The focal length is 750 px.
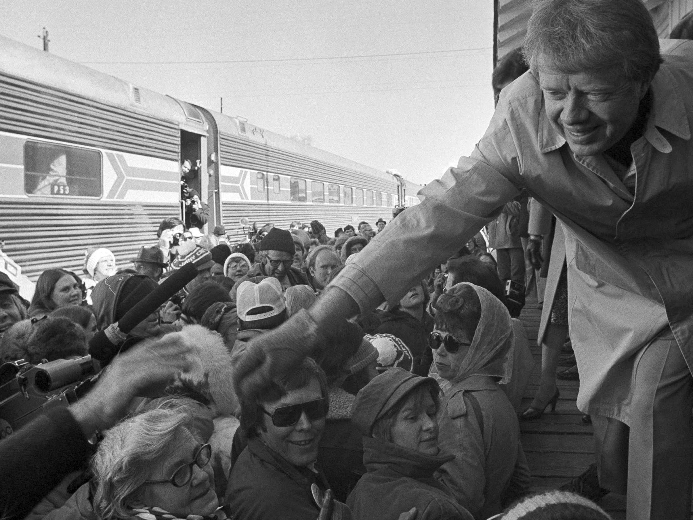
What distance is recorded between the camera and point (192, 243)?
9473mm

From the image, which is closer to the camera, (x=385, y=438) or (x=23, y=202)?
(x=385, y=438)

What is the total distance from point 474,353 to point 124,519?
62.1 inches

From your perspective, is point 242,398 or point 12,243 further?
point 12,243

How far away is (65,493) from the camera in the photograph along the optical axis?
8.06ft

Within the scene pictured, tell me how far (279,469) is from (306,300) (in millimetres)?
1815

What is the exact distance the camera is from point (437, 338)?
3.17m

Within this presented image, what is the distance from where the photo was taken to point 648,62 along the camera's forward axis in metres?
1.77

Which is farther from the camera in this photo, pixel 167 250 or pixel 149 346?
pixel 167 250

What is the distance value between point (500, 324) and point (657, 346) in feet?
3.98

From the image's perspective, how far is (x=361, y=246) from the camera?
23.5 ft

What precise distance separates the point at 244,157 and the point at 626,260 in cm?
1562

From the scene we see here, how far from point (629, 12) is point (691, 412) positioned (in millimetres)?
1052

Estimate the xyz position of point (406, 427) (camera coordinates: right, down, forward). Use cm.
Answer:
(19, 54, 241)

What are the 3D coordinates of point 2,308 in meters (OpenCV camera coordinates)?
(-2.05, 0.29, 4.52)

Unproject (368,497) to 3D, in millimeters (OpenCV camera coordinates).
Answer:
(65, 691, 2187)

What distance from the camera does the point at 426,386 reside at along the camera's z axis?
2475 millimetres

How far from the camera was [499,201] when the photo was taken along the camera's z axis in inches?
78.1

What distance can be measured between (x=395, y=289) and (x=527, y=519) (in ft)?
2.32

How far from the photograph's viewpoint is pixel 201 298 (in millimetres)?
4621

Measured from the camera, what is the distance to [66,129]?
10176 mm

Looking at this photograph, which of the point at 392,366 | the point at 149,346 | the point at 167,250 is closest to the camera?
the point at 149,346

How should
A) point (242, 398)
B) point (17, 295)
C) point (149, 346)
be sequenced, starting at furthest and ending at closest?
point (17, 295) > point (242, 398) > point (149, 346)
